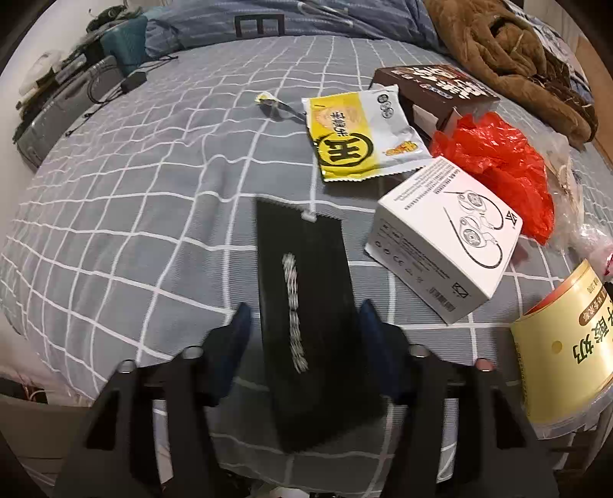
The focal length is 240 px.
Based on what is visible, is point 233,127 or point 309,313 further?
point 233,127

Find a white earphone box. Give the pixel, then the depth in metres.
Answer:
(444, 238), 0.093 metres

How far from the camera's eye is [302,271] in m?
0.117

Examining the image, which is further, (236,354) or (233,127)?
(233,127)

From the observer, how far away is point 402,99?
6.49 inches

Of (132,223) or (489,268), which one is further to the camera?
(132,223)

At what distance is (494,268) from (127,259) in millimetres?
216

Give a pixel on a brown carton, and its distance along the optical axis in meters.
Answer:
[433,88], 0.148 meters

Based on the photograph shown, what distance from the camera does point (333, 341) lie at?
10.3 centimetres

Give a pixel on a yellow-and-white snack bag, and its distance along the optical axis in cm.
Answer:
[364,138], 15.6 cm

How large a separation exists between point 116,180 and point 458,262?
0.278 m

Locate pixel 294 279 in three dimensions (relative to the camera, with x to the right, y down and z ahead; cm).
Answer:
(-0.5, 1.3, 11.4)

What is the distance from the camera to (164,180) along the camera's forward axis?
0.538 ft

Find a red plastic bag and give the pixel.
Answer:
(502, 161)

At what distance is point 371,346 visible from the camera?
0.092 metres

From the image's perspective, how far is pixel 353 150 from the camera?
15.3 centimetres

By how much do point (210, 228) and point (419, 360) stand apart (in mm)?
130

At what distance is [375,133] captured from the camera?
15.4 centimetres

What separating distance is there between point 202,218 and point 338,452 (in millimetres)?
157

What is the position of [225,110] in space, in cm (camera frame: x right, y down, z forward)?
(-8.6, -15.3, 21.3)

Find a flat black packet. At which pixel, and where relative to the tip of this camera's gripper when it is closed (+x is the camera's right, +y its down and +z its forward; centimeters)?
[310,307], offset (0.3, -0.9, -2.1)

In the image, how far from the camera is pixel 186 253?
5.10 inches
